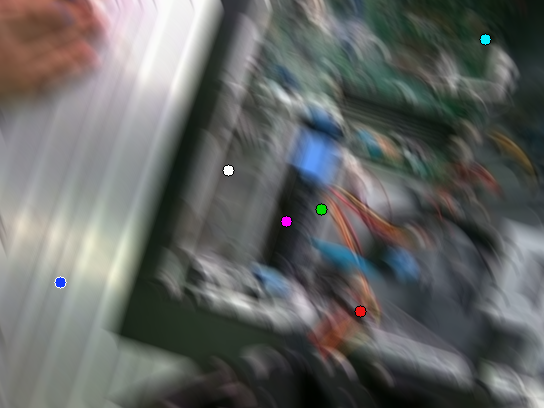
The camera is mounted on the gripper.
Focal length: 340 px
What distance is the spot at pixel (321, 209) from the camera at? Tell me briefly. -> Close to 22.5 centimetres.
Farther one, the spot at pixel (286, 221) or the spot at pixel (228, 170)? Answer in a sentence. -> That would be the spot at pixel (228, 170).
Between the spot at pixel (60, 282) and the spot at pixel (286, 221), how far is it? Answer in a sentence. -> They're about 29.6 centimetres apart.
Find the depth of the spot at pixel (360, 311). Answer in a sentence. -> The camera is 19.8 centimetres from the spot at pixel (360, 311).
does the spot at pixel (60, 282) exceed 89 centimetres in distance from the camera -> nope
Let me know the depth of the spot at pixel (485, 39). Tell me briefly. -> About 35.7 centimetres from the camera.
